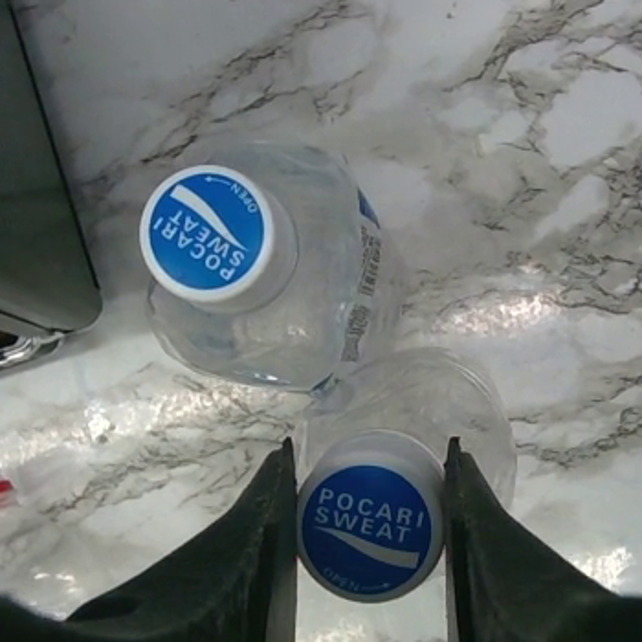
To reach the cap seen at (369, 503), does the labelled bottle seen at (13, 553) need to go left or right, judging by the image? right
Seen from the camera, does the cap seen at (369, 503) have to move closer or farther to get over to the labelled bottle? farther
